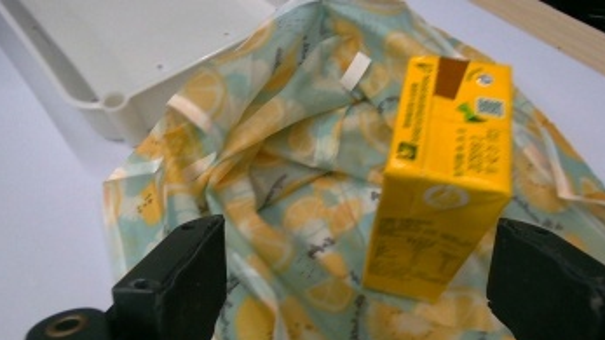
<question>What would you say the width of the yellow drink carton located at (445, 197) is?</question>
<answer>4.0 centimetres</answer>
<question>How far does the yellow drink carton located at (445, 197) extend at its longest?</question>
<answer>11.4 centimetres</answer>
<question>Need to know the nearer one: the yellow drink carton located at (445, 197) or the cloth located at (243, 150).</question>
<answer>The yellow drink carton</answer>
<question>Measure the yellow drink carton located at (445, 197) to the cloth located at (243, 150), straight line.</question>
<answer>12.3 centimetres</answer>
